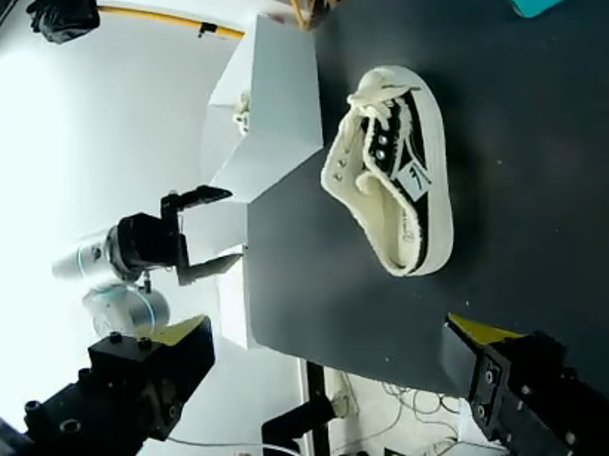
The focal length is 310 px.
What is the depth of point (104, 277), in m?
0.38
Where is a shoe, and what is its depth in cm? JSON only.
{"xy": [394, 168], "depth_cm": 29.6}
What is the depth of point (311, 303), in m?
0.54
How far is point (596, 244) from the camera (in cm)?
18.6
